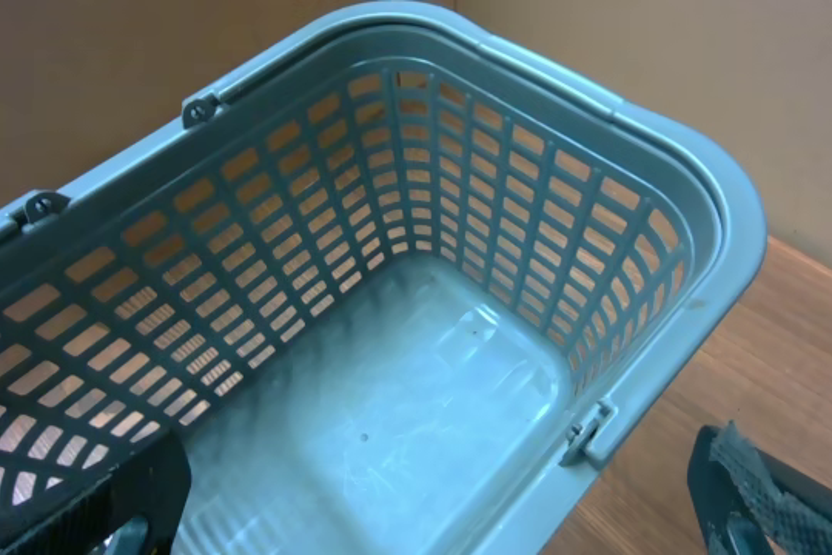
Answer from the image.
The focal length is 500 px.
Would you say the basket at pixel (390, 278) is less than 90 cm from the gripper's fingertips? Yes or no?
Yes.
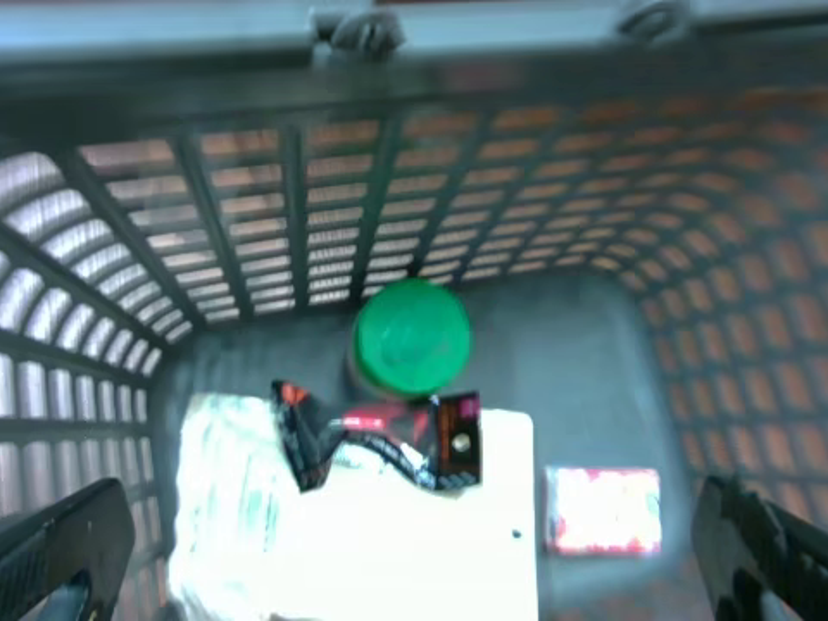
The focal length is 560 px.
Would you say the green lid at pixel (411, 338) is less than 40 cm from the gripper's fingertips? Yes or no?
Yes.
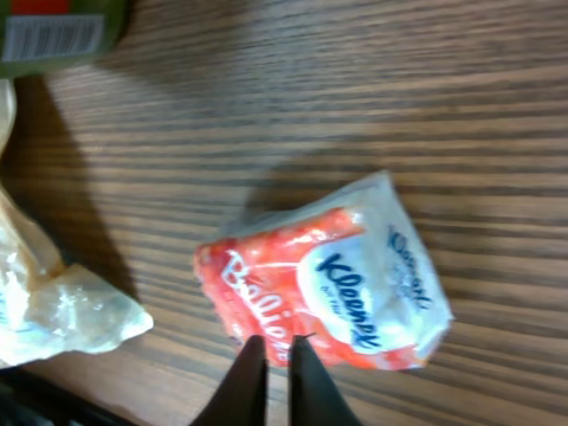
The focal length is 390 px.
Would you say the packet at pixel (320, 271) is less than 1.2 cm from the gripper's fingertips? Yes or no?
No.
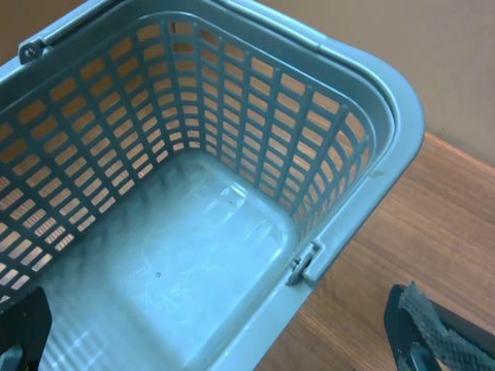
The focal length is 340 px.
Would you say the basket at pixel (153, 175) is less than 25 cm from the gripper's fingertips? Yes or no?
No.
